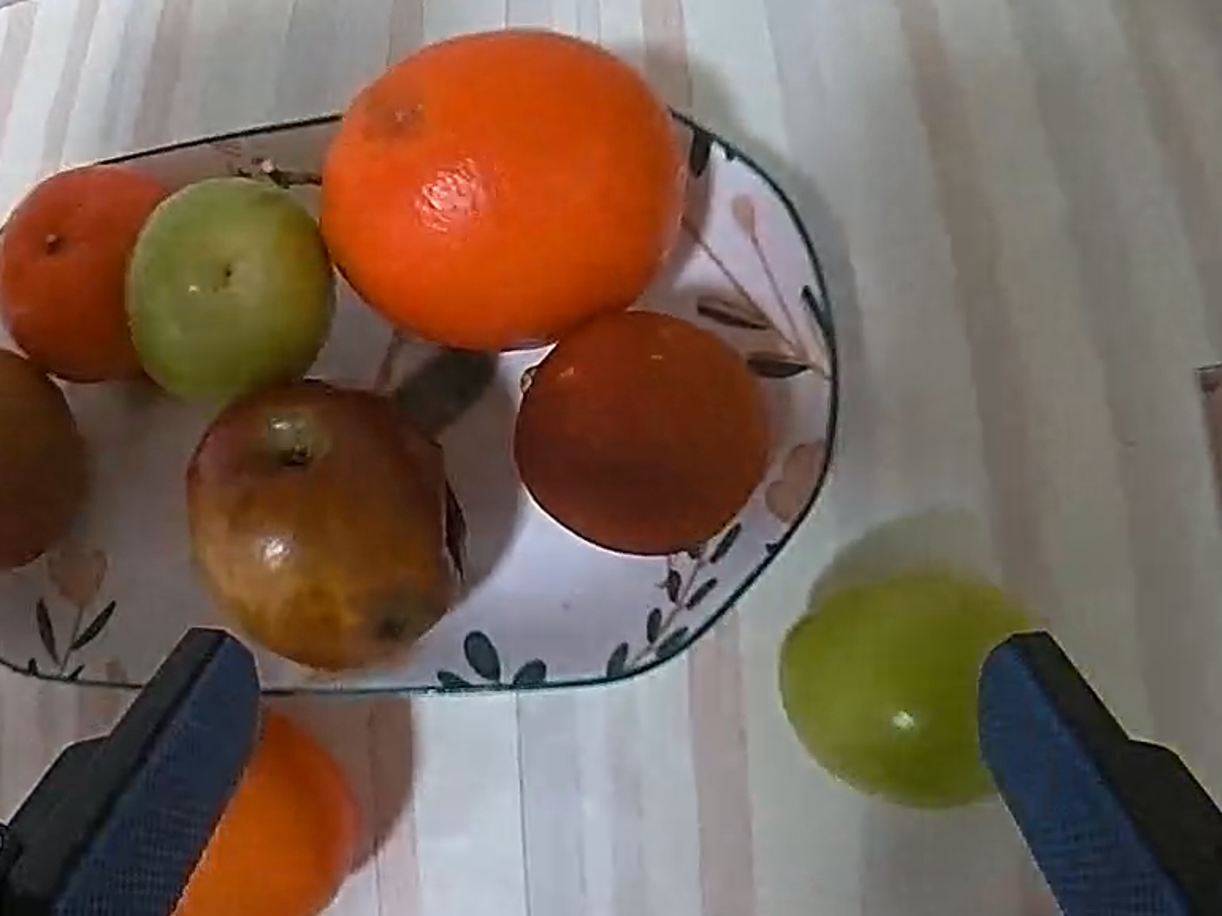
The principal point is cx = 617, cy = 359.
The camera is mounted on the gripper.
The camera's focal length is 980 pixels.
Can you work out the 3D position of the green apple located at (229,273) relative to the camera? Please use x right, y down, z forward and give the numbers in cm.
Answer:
[-8.7, -2.3, 20.8]
